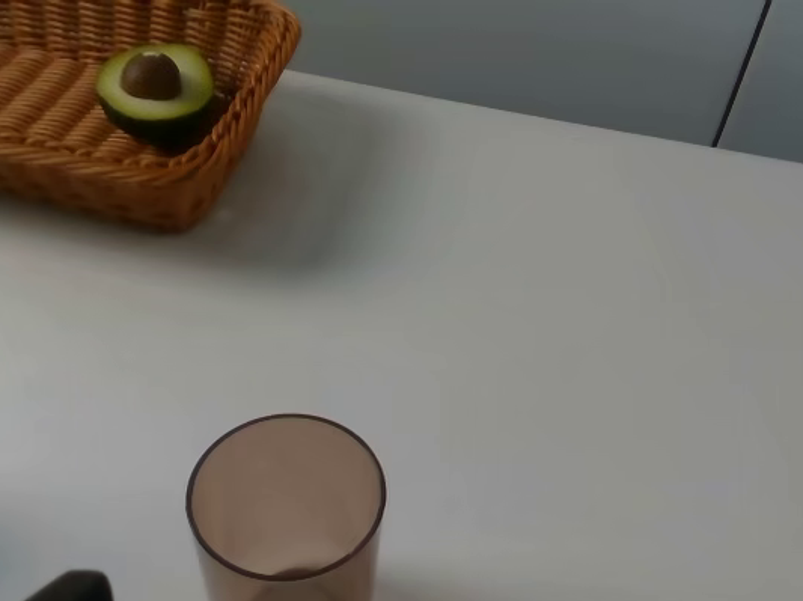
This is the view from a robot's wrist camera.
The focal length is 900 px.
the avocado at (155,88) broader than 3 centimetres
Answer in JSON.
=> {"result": true}
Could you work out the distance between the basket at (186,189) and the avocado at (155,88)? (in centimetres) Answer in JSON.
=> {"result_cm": 9.2}
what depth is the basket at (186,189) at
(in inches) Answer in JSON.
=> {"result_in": 19.2}
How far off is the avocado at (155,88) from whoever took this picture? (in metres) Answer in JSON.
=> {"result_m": 0.540}
